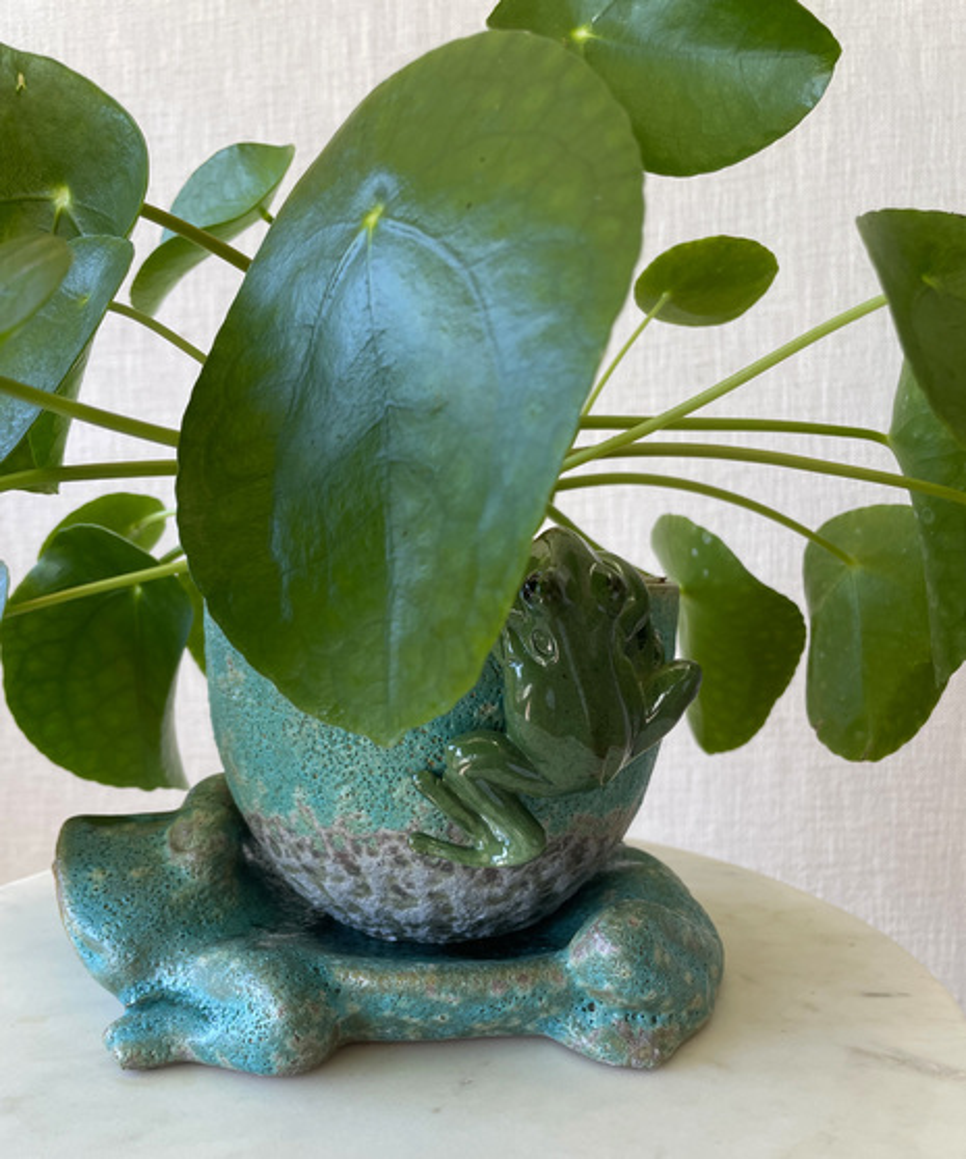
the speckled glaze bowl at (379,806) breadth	4.0 in
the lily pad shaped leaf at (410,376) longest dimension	5.7 in
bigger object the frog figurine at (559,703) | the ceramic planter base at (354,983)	The ceramic planter base
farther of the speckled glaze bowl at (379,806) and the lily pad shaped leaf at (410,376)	The speckled glaze bowl
